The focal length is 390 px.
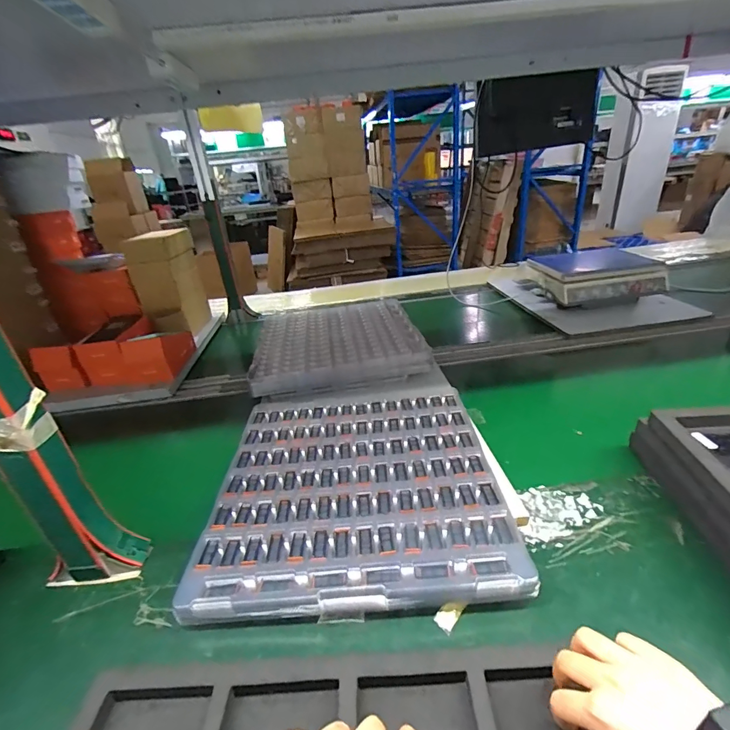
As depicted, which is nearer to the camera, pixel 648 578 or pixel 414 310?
pixel 648 578

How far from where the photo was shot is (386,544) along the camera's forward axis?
465 millimetres

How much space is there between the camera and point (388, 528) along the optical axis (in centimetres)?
48.3

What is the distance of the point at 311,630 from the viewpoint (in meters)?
0.419

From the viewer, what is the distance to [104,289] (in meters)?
1.051

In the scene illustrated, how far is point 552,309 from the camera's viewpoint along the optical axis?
114.2cm

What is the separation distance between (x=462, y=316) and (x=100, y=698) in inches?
50.99

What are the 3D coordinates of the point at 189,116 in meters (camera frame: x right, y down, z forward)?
(-0.477, -0.675, 1.055)

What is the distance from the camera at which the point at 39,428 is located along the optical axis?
41.7cm

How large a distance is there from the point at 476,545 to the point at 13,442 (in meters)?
0.513

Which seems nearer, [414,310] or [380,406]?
[380,406]

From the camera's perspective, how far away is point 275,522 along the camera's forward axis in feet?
1.673

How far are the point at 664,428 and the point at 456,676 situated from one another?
1.382 feet

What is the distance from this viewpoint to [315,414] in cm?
71.9

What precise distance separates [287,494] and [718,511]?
1.747ft

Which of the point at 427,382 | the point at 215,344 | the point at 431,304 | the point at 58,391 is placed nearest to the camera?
the point at 427,382

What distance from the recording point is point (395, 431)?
65.7cm

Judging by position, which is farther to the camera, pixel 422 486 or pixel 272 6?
pixel 272 6

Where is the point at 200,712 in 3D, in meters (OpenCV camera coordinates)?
(-0.148, 0.313, 0.349)

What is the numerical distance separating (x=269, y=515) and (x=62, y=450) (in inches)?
10.01

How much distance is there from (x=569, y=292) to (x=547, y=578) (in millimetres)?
829

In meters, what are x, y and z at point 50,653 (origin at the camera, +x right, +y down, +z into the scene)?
(-0.349, 0.319, 0.430)

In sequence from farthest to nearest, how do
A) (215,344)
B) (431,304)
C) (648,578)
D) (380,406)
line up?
(431,304)
(215,344)
(380,406)
(648,578)
